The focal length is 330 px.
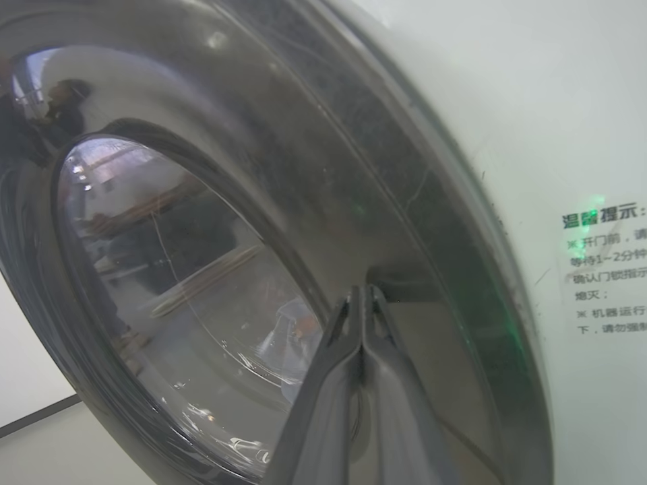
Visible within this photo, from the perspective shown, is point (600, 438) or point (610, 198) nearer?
point (610, 198)

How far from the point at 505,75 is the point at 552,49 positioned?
1.1cm

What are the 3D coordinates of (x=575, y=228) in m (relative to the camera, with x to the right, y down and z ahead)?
(0.066, -0.004, 0.081)

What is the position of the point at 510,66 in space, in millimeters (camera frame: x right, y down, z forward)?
(46, -43, 76)

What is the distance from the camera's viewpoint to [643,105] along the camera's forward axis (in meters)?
0.07

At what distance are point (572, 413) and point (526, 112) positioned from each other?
0.314 feet

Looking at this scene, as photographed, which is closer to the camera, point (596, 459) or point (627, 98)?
point (627, 98)

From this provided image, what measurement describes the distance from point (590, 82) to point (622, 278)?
51 millimetres

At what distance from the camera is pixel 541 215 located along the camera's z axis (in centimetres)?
8.4

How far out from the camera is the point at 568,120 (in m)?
0.07

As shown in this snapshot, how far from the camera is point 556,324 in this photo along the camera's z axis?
0.09 m

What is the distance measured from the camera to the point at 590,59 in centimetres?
6.8

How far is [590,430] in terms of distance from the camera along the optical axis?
9.8 centimetres

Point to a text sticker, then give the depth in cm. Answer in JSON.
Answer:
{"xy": [621, 269], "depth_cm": 7.9}

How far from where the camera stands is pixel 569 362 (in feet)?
0.31

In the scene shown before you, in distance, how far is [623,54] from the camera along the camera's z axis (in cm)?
6.5

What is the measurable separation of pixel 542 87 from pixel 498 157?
19 millimetres

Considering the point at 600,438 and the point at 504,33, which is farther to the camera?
the point at 600,438
